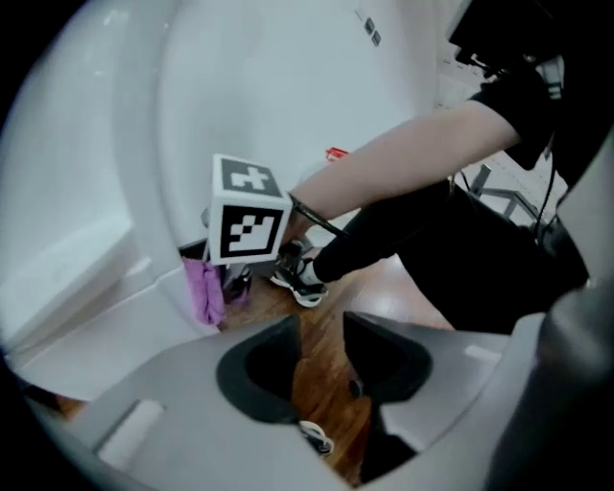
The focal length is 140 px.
Point 370,300 — depth? -> 22.3 inches
Tell me the distance between the camera and point 374,311. -> 21.0 inches
Give the depth of point 329,339 relative to the camera. -> 16.8 inches
If I'm looking through this camera, how far away is point 316,339? -> 16.6 inches
need distance point 302,133 to point 377,292 -> 32.5 inches
